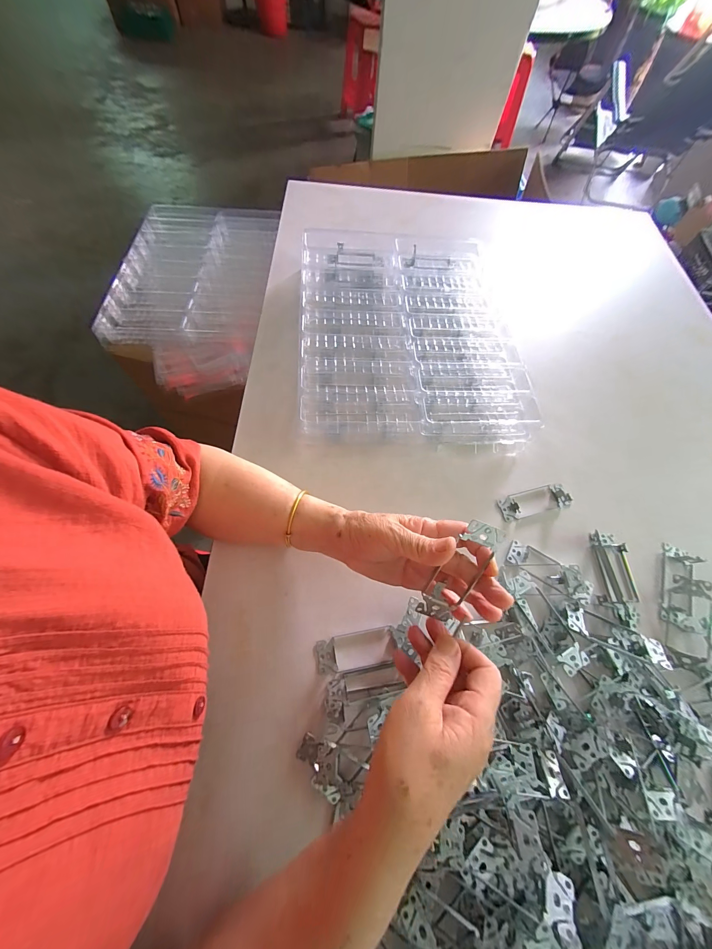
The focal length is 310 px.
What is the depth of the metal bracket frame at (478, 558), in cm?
27.3
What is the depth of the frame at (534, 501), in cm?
43.7
